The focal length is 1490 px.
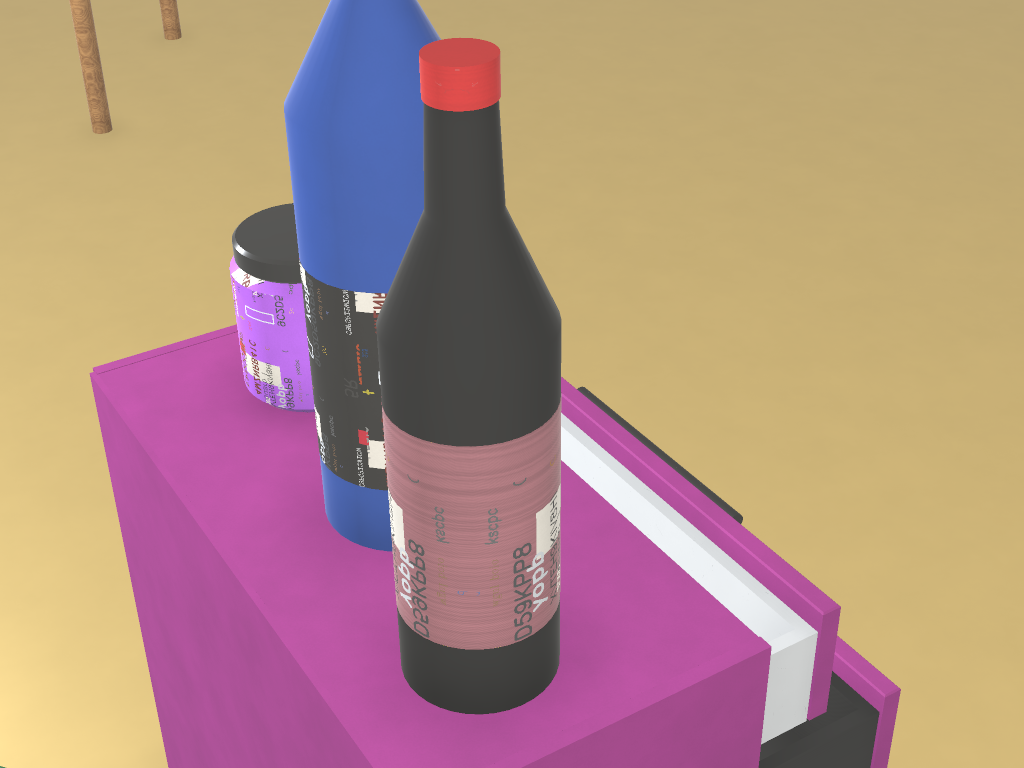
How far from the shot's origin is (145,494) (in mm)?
895

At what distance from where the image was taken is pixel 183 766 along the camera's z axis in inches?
41.92

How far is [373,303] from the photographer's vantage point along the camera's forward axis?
0.698m

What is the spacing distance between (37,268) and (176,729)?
910mm

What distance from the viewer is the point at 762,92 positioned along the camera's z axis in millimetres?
2229

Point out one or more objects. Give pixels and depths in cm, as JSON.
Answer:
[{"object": "bottle", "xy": [471, 414], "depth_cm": 59.1}]

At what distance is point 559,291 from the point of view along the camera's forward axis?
5.689 ft

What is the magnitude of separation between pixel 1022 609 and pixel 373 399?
757mm

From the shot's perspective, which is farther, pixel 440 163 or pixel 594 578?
pixel 594 578

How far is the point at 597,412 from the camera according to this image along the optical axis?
905mm

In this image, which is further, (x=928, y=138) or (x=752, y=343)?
(x=928, y=138)

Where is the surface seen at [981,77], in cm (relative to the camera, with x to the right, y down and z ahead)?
(71.3, -46.5, 226.7)

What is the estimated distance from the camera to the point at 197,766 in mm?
1018

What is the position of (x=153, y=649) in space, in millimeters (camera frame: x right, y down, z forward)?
(-247, 183, 1027)

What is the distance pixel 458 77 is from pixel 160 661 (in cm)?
60.7

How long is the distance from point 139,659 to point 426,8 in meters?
1.601

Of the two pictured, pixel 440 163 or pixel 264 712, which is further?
pixel 264 712

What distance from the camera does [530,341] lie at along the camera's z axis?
58.8 cm
